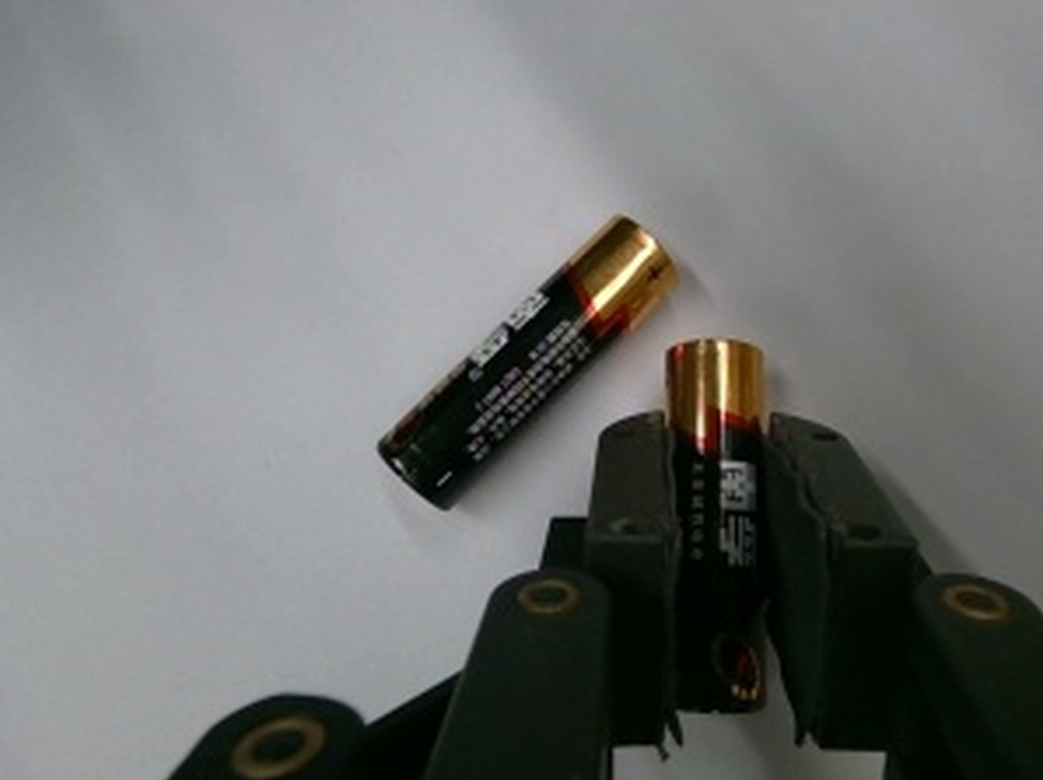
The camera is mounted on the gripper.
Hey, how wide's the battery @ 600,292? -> 1.3 cm
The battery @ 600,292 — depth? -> 10.8 cm
